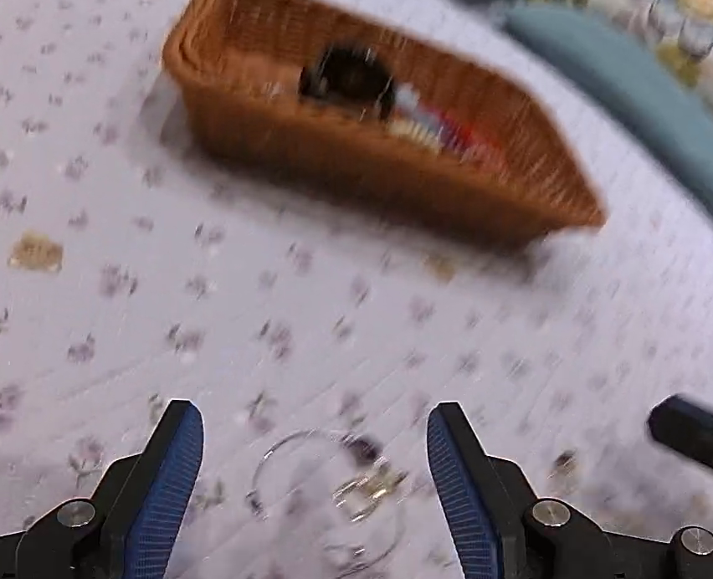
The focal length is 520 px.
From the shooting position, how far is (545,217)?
0.300 meters

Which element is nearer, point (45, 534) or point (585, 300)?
point (45, 534)

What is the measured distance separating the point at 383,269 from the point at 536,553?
214 mm

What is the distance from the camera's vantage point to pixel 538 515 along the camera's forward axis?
0.076 m

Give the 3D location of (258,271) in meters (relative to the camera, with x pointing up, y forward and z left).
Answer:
(0.008, 0.232, 0.044)

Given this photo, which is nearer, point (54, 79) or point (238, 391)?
point (238, 391)

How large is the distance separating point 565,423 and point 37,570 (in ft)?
0.868

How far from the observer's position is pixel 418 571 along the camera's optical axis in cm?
17.2

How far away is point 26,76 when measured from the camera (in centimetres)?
23.8

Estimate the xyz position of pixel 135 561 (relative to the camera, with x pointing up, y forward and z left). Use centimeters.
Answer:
(-4.5, 7.0, 3.5)

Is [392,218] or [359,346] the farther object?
[392,218]

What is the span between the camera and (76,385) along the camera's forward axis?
0.155 m

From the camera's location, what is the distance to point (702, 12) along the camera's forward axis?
0.750m

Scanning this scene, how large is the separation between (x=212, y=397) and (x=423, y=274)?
5.97 inches

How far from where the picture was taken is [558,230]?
1.033ft

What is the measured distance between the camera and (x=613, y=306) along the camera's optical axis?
371 mm

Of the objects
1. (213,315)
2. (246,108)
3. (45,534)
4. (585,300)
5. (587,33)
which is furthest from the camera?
(587,33)

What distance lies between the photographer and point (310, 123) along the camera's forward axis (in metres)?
0.237

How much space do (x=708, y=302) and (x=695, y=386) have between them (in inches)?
9.22

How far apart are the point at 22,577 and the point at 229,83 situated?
0.218 metres

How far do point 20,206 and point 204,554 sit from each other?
160 mm

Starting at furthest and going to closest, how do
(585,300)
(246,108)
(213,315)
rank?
1. (585,300)
2. (246,108)
3. (213,315)

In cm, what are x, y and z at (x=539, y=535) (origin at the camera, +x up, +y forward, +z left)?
(-3.9, 7.2, -3.0)
